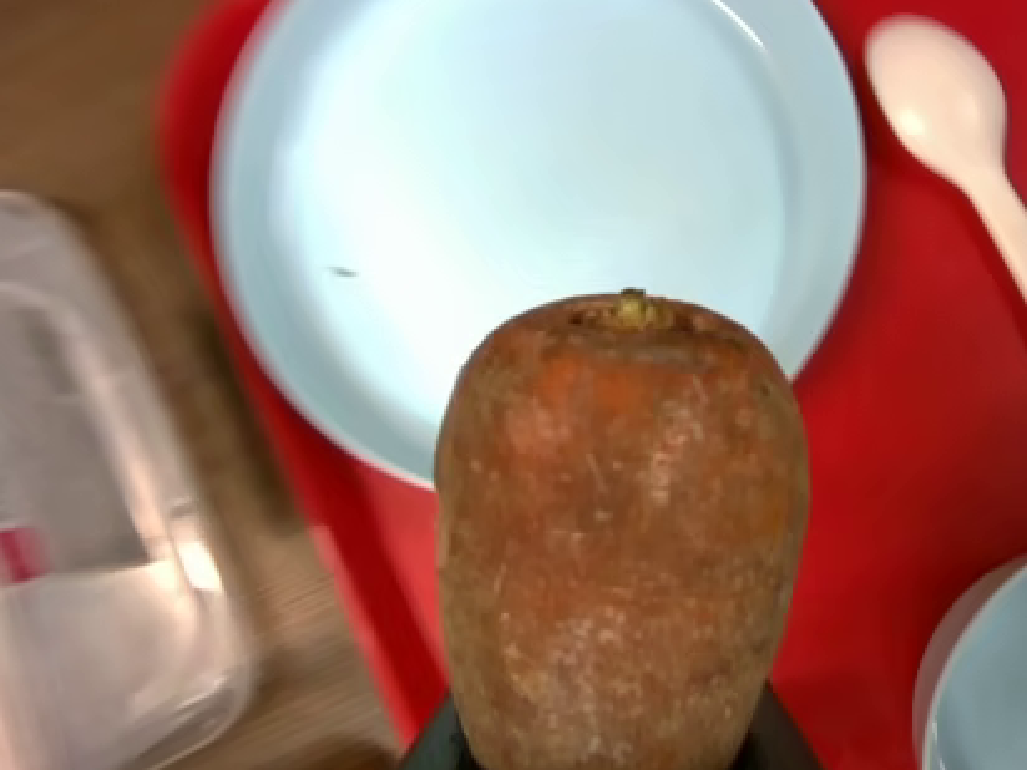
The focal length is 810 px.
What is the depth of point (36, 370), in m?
0.210
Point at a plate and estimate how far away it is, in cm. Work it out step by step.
Location: (517, 140)
Opposite edges: (215, 229), (858, 229)
Span in pixels = 858 - 215 = 643 px
True span ≈ 18.6 cm
Distance from the camera = focal length * true span / span in pixels = 810 * 18.6 / 643 = 23.4 cm
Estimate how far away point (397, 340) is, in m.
0.247
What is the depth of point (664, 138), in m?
0.245
